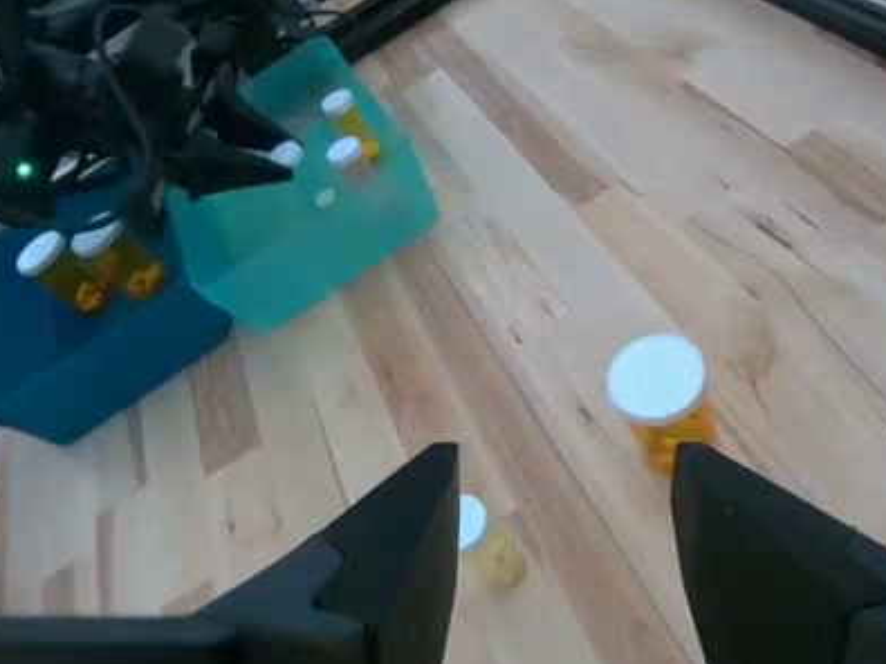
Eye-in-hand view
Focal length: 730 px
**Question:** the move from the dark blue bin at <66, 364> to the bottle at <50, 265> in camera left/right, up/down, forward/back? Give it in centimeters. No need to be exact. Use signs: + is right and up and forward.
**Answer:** [-8, 8, 11]

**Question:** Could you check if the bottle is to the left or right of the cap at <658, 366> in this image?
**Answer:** left

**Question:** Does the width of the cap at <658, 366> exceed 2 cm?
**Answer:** yes

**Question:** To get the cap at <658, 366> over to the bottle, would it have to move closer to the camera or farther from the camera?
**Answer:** farther

